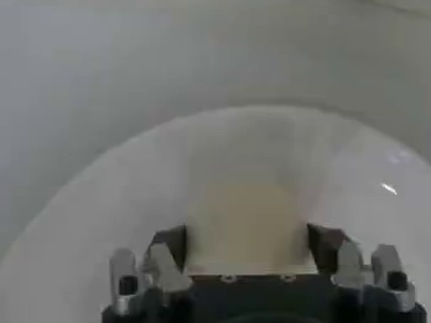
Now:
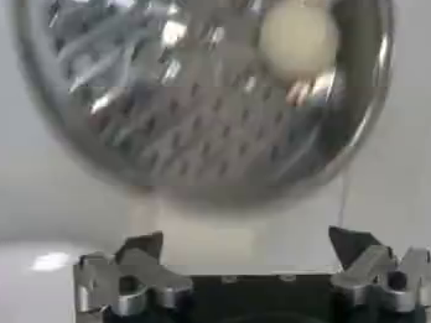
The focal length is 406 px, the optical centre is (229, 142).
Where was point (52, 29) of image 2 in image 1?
out of view
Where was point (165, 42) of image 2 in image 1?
out of view
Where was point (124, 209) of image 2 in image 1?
[385, 63]
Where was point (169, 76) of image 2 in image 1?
out of view
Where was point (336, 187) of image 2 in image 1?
out of view
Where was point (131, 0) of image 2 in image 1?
out of view
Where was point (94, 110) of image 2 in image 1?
out of view
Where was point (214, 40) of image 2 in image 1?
out of view
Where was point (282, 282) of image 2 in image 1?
on the gripper
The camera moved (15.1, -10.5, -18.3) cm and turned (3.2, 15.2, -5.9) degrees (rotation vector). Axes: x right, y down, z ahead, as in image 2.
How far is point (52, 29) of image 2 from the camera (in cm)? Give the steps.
Match in image 1: out of view, so can't triangulate
Estimated depth ≈ 30.0 cm
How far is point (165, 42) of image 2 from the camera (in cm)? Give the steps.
Match in image 1: out of view, so can't triangulate
Estimated depth ≈ 33.5 cm
